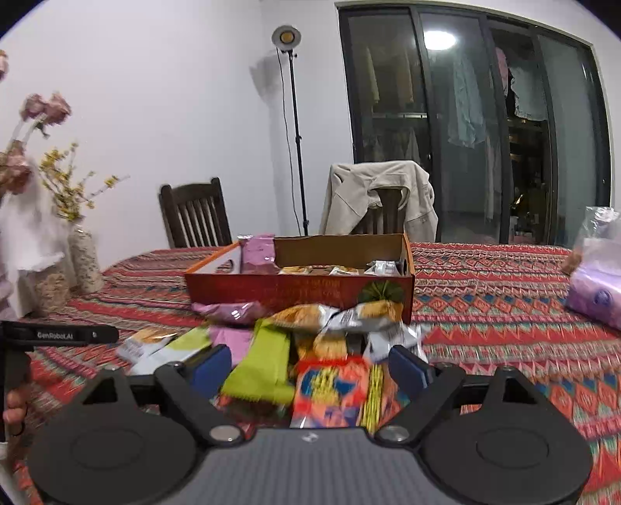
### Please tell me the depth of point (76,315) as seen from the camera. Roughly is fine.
Roughly 45 centimetres from the viewpoint.

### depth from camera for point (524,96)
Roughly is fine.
Maybe 180 centimetres.

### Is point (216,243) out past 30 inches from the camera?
Yep.

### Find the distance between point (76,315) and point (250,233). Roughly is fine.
roughly 133 centimetres

